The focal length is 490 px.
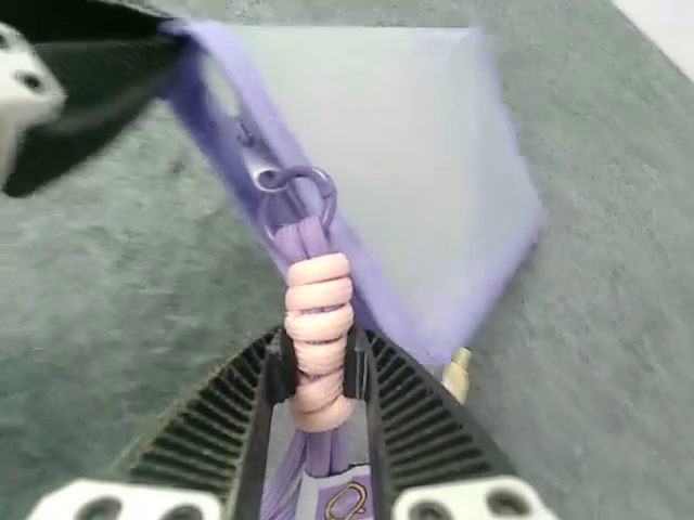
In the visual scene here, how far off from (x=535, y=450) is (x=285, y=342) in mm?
189

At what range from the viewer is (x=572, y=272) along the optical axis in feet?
0.978

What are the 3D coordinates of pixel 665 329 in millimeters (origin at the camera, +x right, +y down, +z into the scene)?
(186, 42, 297)

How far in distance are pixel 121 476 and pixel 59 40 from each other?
0.114 metres

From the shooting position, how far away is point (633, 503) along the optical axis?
258mm

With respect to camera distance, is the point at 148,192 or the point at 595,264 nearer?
the point at 148,192

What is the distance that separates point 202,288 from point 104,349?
0.052 meters

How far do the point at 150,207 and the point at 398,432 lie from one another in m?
0.214

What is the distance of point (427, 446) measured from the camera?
0.089 m

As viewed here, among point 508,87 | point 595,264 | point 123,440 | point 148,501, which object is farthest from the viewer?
point 508,87

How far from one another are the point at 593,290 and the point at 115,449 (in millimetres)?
272

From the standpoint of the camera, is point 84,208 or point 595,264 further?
point 595,264

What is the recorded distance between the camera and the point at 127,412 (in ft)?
0.745

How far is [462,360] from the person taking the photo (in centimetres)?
26.1

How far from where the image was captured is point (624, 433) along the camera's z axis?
10.62 inches

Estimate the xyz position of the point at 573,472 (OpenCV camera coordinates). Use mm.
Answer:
(113, 111, 257)

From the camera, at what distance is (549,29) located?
0.364 m

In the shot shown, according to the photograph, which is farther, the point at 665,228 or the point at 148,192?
the point at 665,228

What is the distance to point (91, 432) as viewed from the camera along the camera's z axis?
0.222 m

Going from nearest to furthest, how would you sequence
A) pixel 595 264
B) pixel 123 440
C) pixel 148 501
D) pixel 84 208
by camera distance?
pixel 148 501 → pixel 123 440 → pixel 84 208 → pixel 595 264

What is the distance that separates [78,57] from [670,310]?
1.080ft

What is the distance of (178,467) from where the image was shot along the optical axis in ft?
0.270

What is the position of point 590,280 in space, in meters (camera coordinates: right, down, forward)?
(0.142, 0.012, 0.299)
